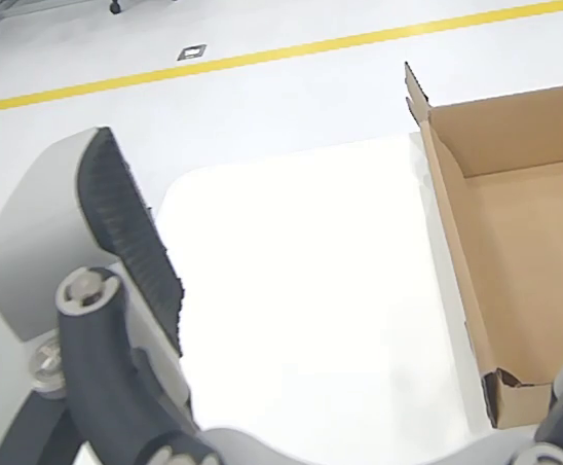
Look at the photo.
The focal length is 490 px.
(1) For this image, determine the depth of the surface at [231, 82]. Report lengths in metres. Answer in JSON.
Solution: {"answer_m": 2.075}
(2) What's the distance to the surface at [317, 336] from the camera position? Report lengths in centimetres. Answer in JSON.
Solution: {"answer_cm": 36.0}
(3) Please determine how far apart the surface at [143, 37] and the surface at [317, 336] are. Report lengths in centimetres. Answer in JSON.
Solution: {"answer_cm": 264.3}
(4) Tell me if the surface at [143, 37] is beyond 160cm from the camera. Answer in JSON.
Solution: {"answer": true}
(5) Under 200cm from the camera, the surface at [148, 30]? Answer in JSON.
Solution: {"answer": false}
